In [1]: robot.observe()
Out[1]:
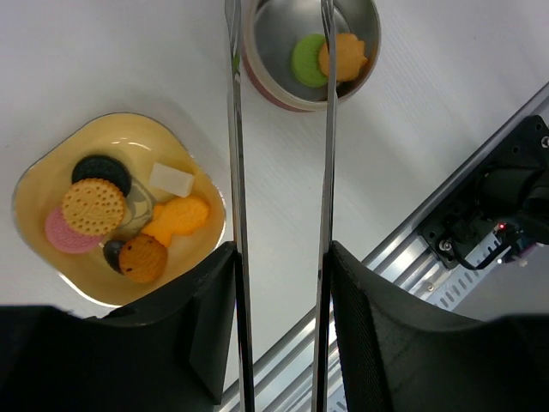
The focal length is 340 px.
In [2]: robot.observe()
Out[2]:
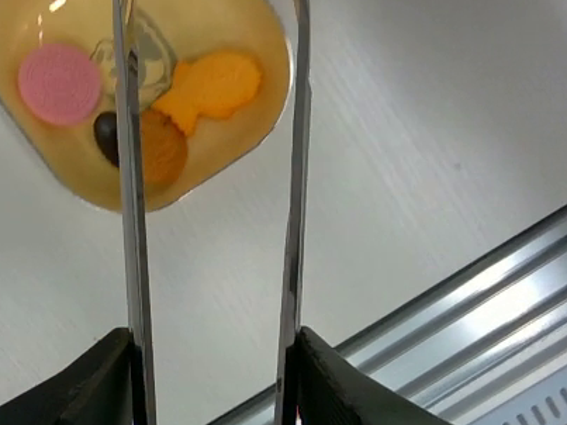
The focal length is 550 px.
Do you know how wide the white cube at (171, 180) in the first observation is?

2.1 cm

